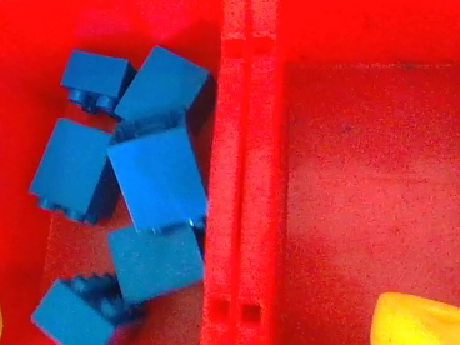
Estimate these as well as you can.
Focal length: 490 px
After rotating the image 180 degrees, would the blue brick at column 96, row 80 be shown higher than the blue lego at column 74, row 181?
No.
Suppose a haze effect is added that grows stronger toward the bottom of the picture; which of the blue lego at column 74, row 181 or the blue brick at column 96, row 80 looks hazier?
The blue lego.
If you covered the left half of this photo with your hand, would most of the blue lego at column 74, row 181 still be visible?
No.
